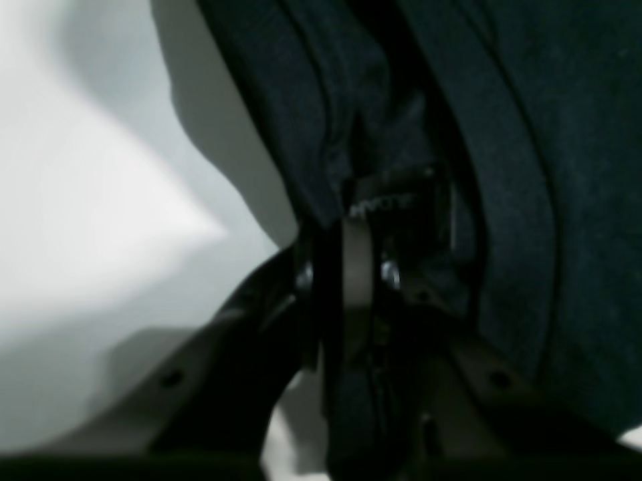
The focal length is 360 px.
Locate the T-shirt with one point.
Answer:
[606, 201]

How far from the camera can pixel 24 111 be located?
118 millimetres

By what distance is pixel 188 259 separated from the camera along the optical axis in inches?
5.16

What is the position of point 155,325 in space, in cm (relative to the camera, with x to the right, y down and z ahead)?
(-5.8, 3.0, 13.2)

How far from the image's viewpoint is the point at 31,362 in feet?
0.42

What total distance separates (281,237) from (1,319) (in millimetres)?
96

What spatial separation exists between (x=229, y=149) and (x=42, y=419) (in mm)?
114

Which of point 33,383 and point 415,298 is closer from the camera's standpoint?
point 415,298

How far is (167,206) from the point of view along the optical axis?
0.420ft

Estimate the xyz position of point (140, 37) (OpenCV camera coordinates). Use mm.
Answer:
(-58, -66, 121)

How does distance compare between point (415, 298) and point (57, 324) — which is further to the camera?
point (57, 324)

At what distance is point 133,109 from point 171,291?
62 millimetres

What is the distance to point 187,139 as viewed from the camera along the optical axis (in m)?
0.13

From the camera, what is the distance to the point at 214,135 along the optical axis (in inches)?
5.05

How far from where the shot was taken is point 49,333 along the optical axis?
127 millimetres

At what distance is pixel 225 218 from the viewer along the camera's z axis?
0.432 ft

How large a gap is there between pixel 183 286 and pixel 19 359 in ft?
0.19
